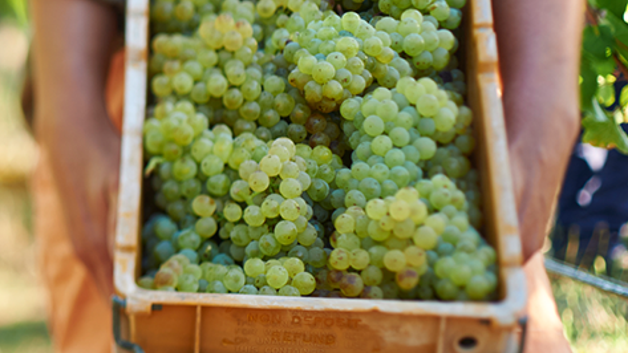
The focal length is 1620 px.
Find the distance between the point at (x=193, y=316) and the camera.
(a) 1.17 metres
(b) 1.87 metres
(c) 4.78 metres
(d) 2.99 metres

a

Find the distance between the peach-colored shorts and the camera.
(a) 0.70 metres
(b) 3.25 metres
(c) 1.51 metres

c

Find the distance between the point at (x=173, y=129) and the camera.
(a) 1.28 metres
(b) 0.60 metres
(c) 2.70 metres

a

